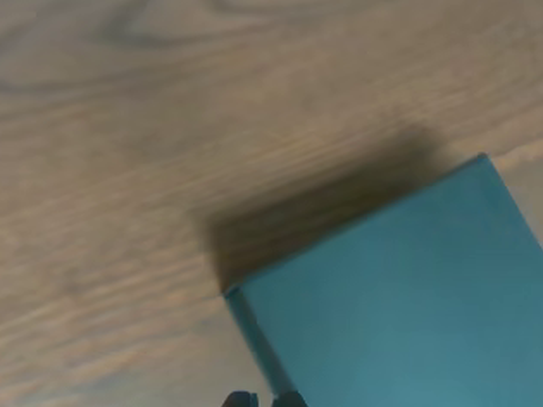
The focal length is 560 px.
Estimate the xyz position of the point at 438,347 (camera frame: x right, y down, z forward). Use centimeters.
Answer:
(10.7, 9.2, 35.7)

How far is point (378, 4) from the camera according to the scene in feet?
1.701

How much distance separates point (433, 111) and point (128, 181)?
27.1 cm

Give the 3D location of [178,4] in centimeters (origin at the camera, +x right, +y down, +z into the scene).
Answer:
(-7.9, -16.8, 47.6)

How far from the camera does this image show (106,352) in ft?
1.290

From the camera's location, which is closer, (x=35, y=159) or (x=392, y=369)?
(x=392, y=369)

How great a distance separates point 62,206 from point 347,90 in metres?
0.253

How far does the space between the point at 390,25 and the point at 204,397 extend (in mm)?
359

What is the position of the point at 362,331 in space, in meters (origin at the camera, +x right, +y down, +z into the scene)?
(0.057, 0.081, 0.350)

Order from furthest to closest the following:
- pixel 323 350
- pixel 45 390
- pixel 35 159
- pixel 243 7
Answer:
pixel 243 7
pixel 35 159
pixel 45 390
pixel 323 350

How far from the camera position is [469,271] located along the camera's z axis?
37.5 cm

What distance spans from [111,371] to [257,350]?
0.346 ft

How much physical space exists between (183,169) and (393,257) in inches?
6.96

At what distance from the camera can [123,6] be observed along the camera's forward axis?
1.527 feet

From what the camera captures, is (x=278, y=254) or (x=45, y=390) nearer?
(x=45, y=390)

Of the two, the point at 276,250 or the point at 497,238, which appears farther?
the point at 276,250

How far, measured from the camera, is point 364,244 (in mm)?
365

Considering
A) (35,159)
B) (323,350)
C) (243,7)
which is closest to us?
(323,350)

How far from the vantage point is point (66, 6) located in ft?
1.493

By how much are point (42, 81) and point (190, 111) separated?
116mm

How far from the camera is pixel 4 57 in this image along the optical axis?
0.433 metres

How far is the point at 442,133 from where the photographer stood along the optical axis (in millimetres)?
497

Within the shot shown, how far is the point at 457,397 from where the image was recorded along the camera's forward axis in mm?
352
